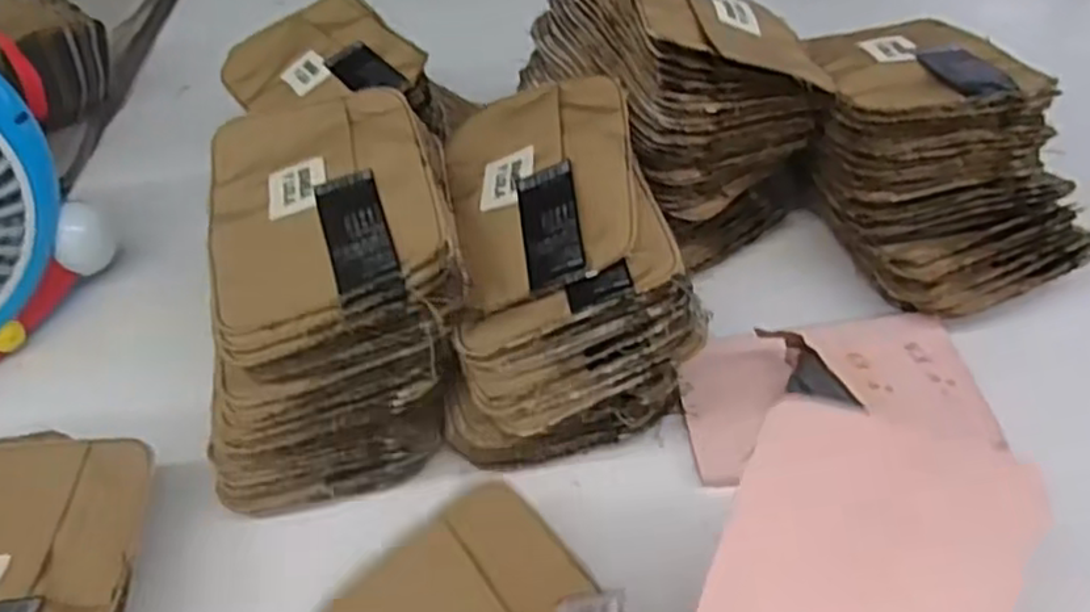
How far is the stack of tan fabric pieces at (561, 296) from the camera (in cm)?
53.6
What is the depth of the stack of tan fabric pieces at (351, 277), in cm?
53.0
